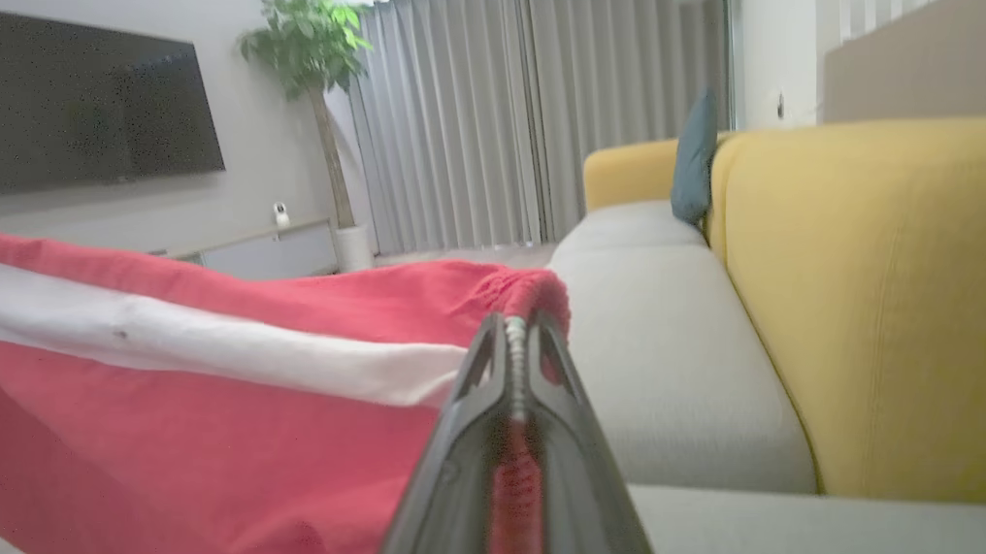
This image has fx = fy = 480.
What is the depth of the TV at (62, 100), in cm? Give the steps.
Real size ≈ 74.4 cm
Edge pixels: (54, 20), (71, 185)
Size in the image = √((71 − 54)² + (185 − 20)²) = 166 px
Distance from the camera = focal length × real size ÷ size in the image = 480 × 74.4 ÷ 166 = 215.1 cm
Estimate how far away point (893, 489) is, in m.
0.497
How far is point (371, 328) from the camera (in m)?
0.144
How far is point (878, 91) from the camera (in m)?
1.104
